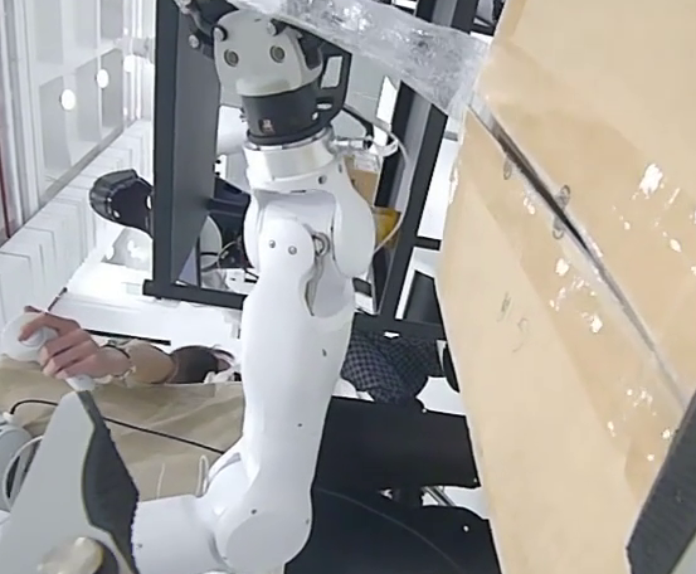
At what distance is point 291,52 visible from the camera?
45.5 centimetres

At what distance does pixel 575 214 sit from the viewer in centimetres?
18.4

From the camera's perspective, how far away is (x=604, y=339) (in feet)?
0.519

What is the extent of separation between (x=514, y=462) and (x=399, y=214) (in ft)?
2.592

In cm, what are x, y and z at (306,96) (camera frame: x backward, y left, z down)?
(-48.0, 3.2, -14.1)

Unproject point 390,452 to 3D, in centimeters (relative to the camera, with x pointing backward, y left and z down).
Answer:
(-91.2, -6.3, 25.9)

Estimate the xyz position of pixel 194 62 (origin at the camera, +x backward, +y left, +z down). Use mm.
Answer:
(-826, 196, -282)

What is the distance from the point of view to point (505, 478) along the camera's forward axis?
208mm

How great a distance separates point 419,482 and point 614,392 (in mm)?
819

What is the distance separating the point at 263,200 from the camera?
53.0 centimetres

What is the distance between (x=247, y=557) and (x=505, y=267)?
0.469 meters

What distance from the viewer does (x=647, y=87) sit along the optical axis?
15.9 cm

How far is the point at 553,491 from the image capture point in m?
0.175

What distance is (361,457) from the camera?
91.1 cm

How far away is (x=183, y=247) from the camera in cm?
92.7

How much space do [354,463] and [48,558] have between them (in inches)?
34.06
